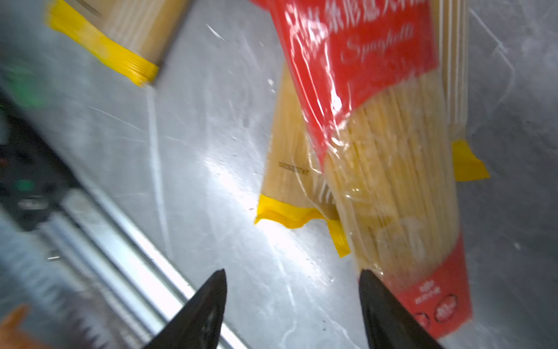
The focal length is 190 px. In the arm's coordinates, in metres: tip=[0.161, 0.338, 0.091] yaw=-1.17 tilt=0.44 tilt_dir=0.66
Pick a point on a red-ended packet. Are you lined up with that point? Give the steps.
Red-ended packet: pixel (359, 47)
Going straight down, the gripper lands at: (300, 225)
Gap right in the picture: about 0.033 m
Gap up in the picture: about 0.102 m
Picture right, in the arm's axes = (cos(yaw), sin(yaw)) = (cos(-1.17), sin(-1.17)) = (0.390, -0.921)
Picture up, in the arm's axes = (-sin(yaw), cos(yaw)) = (0.921, 0.390)
Move = gap right * picture right + gap up * picture up = 0.033 * (0.390, -0.921) + 0.102 * (0.921, 0.390) = (0.107, 0.009) m
New position = tip + move = (0.161, 0.338) + (0.107, 0.009) = (0.268, 0.347) m
Distance to move = sqrt(0.107^2 + 0.009^2) = 0.107 m
Lined up (within 0.02 m)? 0.107 >= 0.02, so no
